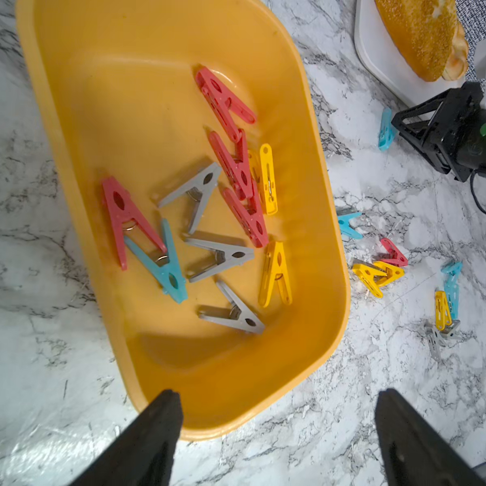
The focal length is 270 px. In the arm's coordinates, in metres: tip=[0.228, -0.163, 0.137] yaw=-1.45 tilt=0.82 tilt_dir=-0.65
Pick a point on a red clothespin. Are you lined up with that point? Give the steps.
Red clothespin: at (124, 211)
Going straight down, the gripper lands at: (169, 335)
Offset right in the picture ≈ -0.034 m
Offset up in the picture ≈ 0.078 m
Picture right, in the arm's axes = (cos(yaw), sin(yaw)) = (cos(-1.45), sin(-1.45)) = (0.121, -0.993)
Picture up, in the arm's axes = (-sin(yaw), cos(yaw)) = (0.993, 0.121)
Move = offset right · picture right + offset up · picture up = -0.034 · (0.121, -0.993) + 0.078 · (0.993, 0.121) = (0.073, 0.043) m
Goal = tip + move = (0.228, -0.163) + (0.073, 0.043) = (0.301, -0.120) m
Length of the move = √(0.073² + 0.043²) = 0.085 m
Lined up (within 0.02 m)? 0.085 ≥ 0.02, so no
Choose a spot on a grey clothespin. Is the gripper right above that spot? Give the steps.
Grey clothespin: at (202, 184)
Going straight down, the gripper lands at: (169, 335)
Offset right in the picture ≈ 0.017 m
Offset up in the picture ≈ 0.103 m
Picture right, in the arm's axes = (cos(yaw), sin(yaw)) = (cos(-1.45), sin(-1.45)) = (0.121, -0.993)
Picture up, in the arm's axes = (-sin(yaw), cos(yaw)) = (0.993, 0.121)
Move = offset right · picture right + offset up · picture up = 0.017 · (0.121, -0.993) + 0.103 · (0.993, 0.121) = (0.104, -0.004) m
Goal = tip + move = (0.228, -0.163) + (0.104, -0.004) = (0.332, -0.167) m
Length of the move = √(0.104² + (-0.004)²) = 0.104 m
Lined up (within 0.02 m)? 0.104 ≥ 0.02, so no
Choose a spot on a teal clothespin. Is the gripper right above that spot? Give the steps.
Teal clothespin: at (167, 274)
Going straight down, the gripper lands at: (169, 335)
Offset right in the picture ≈ -0.006 m
Offset up in the picture ≈ 0.040 m
Picture right, in the arm's axes = (cos(yaw), sin(yaw)) = (cos(-1.45), sin(-1.45)) = (0.121, -0.993)
Picture up, in the arm's axes = (-sin(yaw), cos(yaw)) = (0.993, 0.121)
Move = offset right · picture right + offset up · picture up = -0.006 · (0.121, -0.993) + 0.040 · (0.993, 0.121) = (0.039, 0.011) m
Goal = tip + move = (0.228, -0.163) + (0.039, 0.011) = (0.267, -0.152) m
Length of the move = √(0.039² + 0.011²) = 0.041 m
Lined up (within 0.02 m)? 0.041 ≥ 0.02, so no
